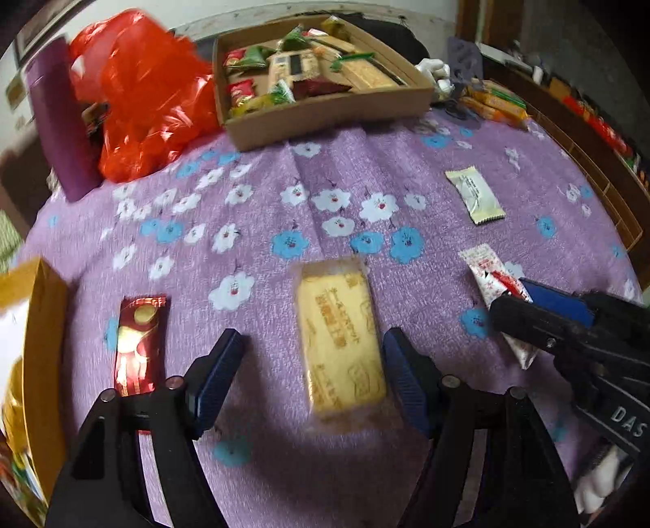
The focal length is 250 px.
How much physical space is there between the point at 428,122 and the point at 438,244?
0.19 metres

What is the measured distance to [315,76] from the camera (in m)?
0.20

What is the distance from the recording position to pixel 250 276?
140 millimetres

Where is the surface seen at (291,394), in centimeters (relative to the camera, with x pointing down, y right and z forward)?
(6.0, -1.0, 10.6)

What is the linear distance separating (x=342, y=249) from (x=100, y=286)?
0.587 feet

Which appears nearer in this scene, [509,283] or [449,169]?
[509,283]

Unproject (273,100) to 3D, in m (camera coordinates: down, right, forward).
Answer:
(-0.146, -0.035, 0.183)

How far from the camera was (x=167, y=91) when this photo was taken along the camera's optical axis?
17.5cm

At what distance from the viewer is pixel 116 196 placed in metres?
0.19

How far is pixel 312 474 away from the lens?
8.4 centimetres

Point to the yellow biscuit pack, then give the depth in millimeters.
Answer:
[340,345], 109 millimeters

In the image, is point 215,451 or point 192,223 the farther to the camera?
point 192,223

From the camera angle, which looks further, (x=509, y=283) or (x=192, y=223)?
(x=192, y=223)

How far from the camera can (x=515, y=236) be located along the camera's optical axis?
0.490 feet

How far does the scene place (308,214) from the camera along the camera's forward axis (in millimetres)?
160

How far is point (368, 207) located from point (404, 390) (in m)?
0.12

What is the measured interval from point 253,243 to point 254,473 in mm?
129

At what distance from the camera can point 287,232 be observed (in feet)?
0.51
